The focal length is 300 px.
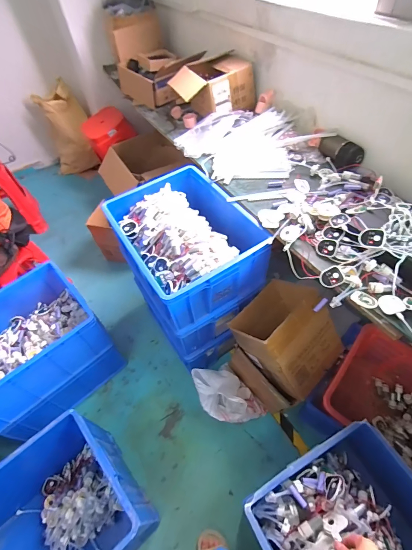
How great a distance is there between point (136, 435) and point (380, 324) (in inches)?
44.62

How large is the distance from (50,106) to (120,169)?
783mm

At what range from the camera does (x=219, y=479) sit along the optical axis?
1.194 meters

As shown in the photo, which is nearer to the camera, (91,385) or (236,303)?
(236,303)

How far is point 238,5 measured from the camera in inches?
51.47

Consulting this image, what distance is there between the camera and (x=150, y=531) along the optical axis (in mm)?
1101

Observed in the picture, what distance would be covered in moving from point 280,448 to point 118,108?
2336mm

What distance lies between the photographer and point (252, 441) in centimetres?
123.6

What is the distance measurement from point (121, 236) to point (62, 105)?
185.5cm

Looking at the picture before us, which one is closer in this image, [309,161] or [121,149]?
[309,161]

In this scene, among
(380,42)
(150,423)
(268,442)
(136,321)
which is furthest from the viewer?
(136,321)

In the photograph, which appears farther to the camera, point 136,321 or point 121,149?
point 121,149

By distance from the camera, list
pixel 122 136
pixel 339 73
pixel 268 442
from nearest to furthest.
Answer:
pixel 339 73 → pixel 268 442 → pixel 122 136

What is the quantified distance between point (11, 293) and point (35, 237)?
3.179 ft

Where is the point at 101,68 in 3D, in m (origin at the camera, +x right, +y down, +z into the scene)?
(-0.705, -1.397, 2.018)

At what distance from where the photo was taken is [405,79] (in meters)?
0.886

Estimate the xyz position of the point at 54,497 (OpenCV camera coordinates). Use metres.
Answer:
(-0.590, 0.869, 1.164)

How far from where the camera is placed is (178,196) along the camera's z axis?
3.820 ft

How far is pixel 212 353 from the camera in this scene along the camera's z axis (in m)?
1.370

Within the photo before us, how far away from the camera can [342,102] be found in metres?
1.100

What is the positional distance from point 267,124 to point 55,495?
1727 mm

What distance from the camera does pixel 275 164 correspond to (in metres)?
1.159

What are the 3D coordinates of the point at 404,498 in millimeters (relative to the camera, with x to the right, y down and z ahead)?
(553, 619, 827)
